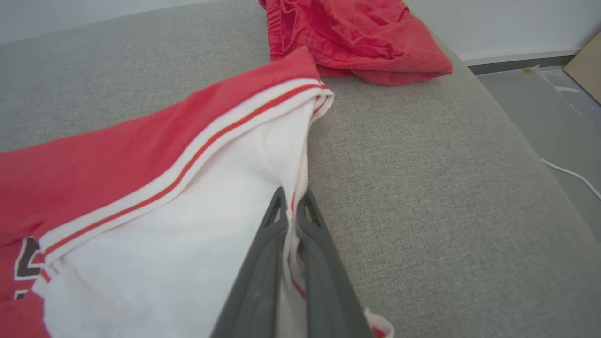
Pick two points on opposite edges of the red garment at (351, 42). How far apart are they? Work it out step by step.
True span ~ 14.5 cm
Edge pixels: (268, 42), (435, 42)
Span in pixels = 435 - 268 = 167 px
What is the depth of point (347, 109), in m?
0.197
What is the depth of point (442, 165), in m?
0.172
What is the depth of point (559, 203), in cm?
15.3
